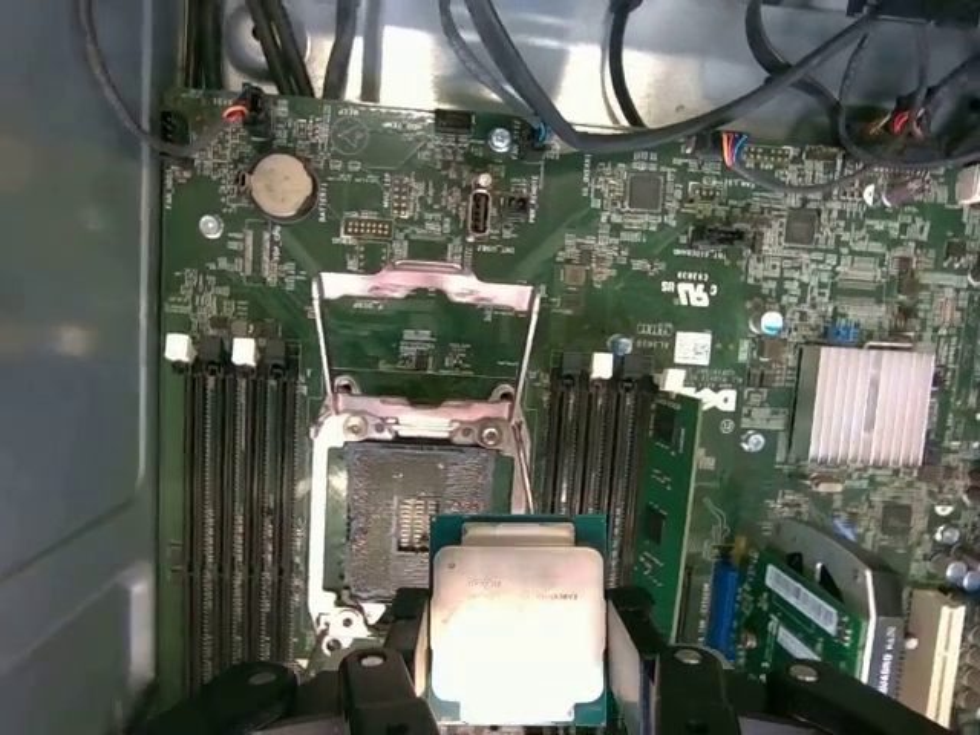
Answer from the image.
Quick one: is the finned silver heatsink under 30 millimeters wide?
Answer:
no
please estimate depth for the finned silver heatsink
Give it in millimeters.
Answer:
212 millimeters
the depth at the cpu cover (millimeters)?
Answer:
163 millimeters
